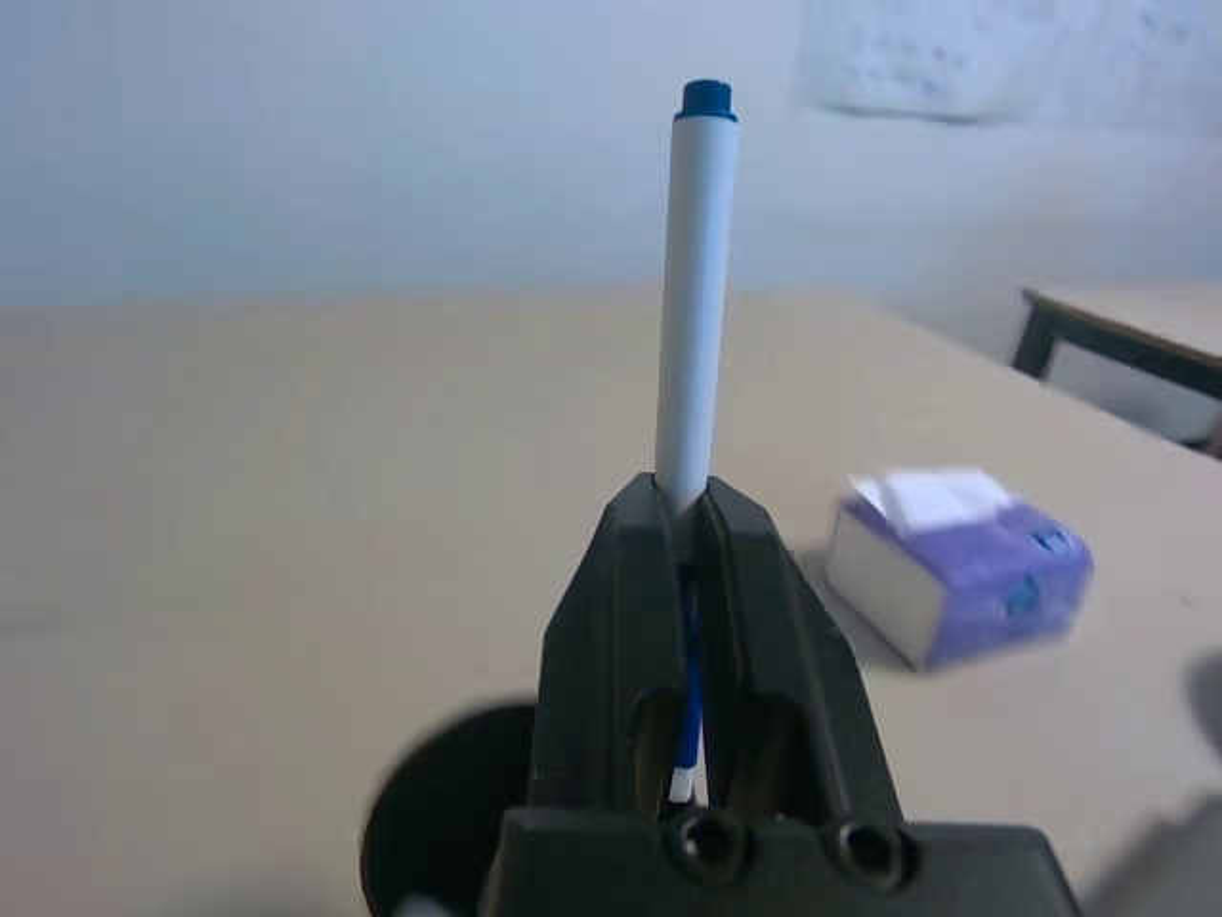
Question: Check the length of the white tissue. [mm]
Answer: ~79 mm

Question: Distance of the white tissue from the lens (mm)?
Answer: ~433 mm

